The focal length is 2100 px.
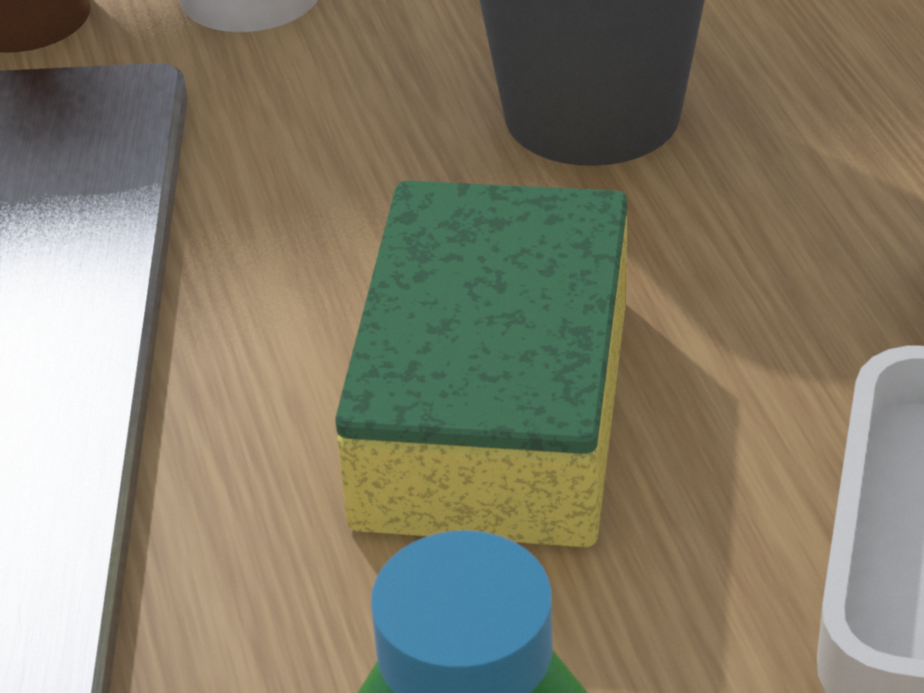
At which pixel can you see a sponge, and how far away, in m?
(487,363), 0.530 m

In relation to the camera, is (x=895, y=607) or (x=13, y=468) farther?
(x=13, y=468)

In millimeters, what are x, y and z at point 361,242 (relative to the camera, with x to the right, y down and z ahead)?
(-30, -31, 633)

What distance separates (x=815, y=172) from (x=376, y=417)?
199 mm

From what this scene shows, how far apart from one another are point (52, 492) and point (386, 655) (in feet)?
0.72

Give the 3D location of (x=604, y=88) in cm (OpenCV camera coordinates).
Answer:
(4.3, -7.8, 63.2)

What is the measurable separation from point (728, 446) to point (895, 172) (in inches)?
5.26

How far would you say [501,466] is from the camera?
1.699 ft

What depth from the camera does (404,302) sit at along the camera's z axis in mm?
549

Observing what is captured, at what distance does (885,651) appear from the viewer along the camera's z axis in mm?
502

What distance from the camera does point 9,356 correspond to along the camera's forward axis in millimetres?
583

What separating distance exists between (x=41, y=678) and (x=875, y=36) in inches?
14.35

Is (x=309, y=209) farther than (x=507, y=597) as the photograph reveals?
Yes

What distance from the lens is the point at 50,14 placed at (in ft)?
2.34

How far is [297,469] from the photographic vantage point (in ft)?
1.84

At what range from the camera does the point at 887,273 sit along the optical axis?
611 millimetres

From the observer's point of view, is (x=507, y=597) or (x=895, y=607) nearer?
(x=507, y=597)

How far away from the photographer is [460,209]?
57.7 cm
